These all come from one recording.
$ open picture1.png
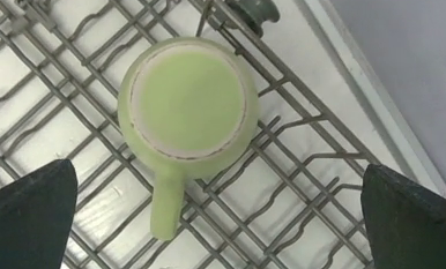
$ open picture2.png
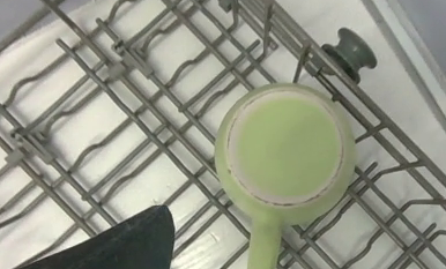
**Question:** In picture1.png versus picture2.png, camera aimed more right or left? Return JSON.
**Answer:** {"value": "right"}

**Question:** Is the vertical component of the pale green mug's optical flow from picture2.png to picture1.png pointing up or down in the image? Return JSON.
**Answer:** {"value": "up"}

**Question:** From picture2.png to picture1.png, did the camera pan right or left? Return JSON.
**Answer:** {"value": "right"}

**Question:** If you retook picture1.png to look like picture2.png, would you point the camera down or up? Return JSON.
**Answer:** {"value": "up"}

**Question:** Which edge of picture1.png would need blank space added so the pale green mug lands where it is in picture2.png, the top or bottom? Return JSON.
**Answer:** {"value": "top"}

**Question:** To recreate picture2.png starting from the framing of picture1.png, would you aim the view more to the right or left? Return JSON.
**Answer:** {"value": "left"}

